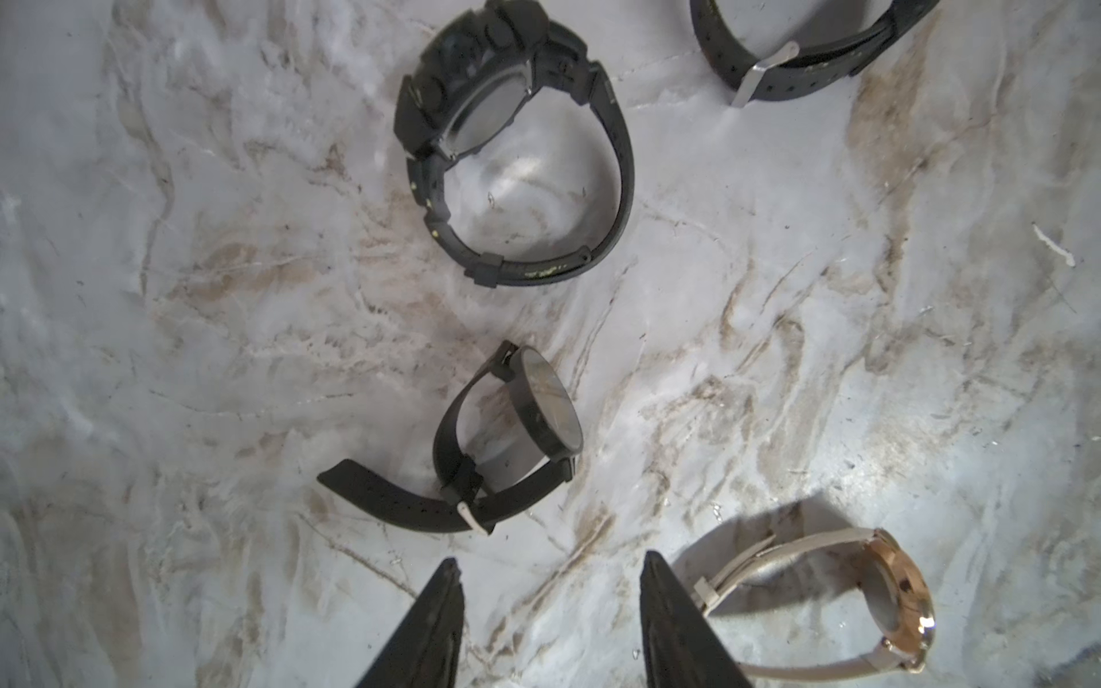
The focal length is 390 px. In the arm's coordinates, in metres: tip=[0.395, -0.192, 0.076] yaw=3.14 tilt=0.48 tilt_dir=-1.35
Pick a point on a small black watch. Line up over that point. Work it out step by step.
Small black watch: pixel (512, 435)
Where the gripper would land: (561, 490)
Gap right in the picture ~ -0.020 m
Gap up in the picture ~ 0.021 m
Picture right, in the arm's axes = (cos(yaw), sin(yaw)) = (cos(3.14), sin(3.14)) = (-1.000, 0.002)
Picture up, in the arm's axes = (-sin(yaw), cos(yaw)) = (-0.002, -1.000)
Move = gap right * picture right + gap up * picture up = -0.020 * (-1.000, 0.002) + 0.021 * (-0.002, -1.000) = (0.020, -0.021) m
New position = tip + move = (0.395, -0.192) + (0.020, -0.021) = (0.415, -0.213) m
Distance to move = sqrt(0.020**2 + (-0.021)**2) = 0.029 m
Lined up before moving (within 0.02 m)? 0.029 >= 0.02, so no
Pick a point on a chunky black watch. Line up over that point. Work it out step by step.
Chunky black watch: pixel (512, 156)
Where the gripper would land: (561, 490)
Gap right in the picture ~ -0.019 m
Gap up in the picture ~ 0.127 m
Picture right, in the arm's axes = (cos(yaw), sin(yaw)) = (cos(3.14), sin(3.14)) = (-1.000, 0.002)
Picture up, in the arm's axes = (-sin(yaw), cos(yaw)) = (-0.002, -1.000)
Move = gap right * picture right + gap up * picture up = -0.019 * (-1.000, 0.002) + 0.127 * (-0.002, -1.000) = (0.019, -0.127) m
New position = tip + move = (0.395, -0.192) + (0.019, -0.127) = (0.414, -0.319) m
Distance to move = sqrt(0.019**2 + (-0.127)**2) = 0.128 m
Lined up before moving (within 0.02 m)? 0.128 >= 0.02, so no
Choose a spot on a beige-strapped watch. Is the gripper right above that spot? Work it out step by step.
Beige-strapped watch: pixel (833, 601)
Where the gripper would land: (561, 490)
Gap right in the picture ~ 0.102 m
Gap up in the picture ~ -0.035 m
Picture right, in the arm's axes = (cos(yaw), sin(yaw)) = (cos(3.14), sin(3.14)) = (-1.000, 0.002)
Picture up, in the arm's axes = (-sin(yaw), cos(yaw)) = (-0.002, -1.000)
Move = gap right * picture right + gap up * picture up = 0.102 * (-1.000, 0.002) + (-0.035) * (-0.002, -1.000) = (-0.102, 0.035) m
New position = tip + move = (0.395, -0.192) + (-0.102, 0.035) = (0.293, -0.157) m
Distance to move = sqrt((-0.102)**2 + 0.035**2) = 0.108 m
Lined up (within 0.02 m)? 0.108 >= 0.02, so no
